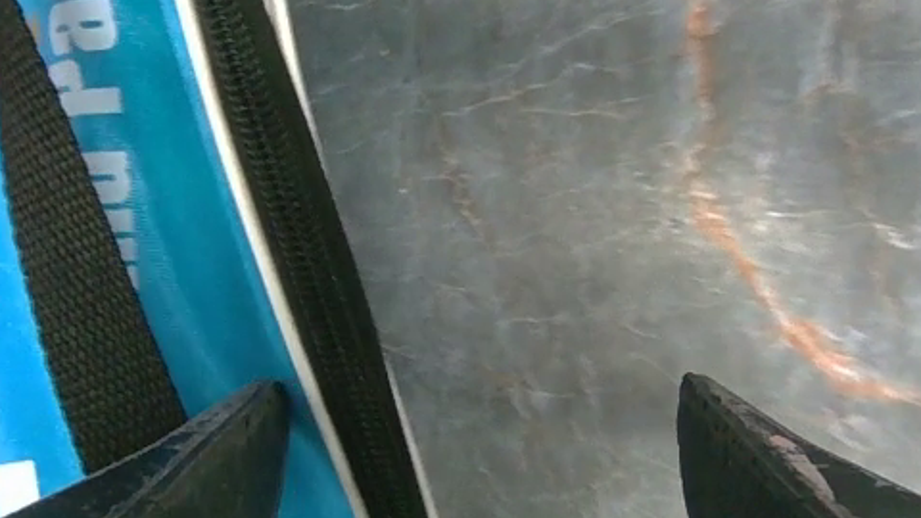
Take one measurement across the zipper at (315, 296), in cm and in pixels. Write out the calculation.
Real size: about 1.2 cm
Endpoints: (290, 304), (362, 283)
Size in pixels = sqrt((362 - 290)^2 + (304 - 283)^2) = 75 px
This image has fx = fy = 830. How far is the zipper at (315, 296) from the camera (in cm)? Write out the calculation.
Depth = focal length * real size / size in pixels = 830 * 1.2 / 75 = 13.3 cm
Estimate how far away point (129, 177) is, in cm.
13.4
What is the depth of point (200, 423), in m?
0.12
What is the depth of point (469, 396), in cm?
22.3
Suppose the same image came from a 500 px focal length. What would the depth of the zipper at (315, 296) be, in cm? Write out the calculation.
Depth = focal length * real size / size in pixels = 500 * 1.2 / 75 = 8.0 cm
